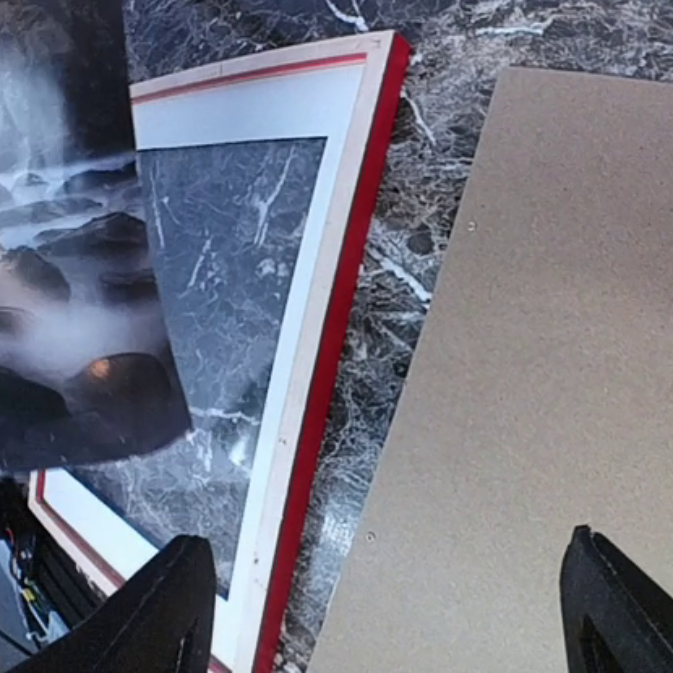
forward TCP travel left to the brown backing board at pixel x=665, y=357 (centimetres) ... 11.8
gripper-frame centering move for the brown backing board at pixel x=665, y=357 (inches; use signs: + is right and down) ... (4.6, 1.3)
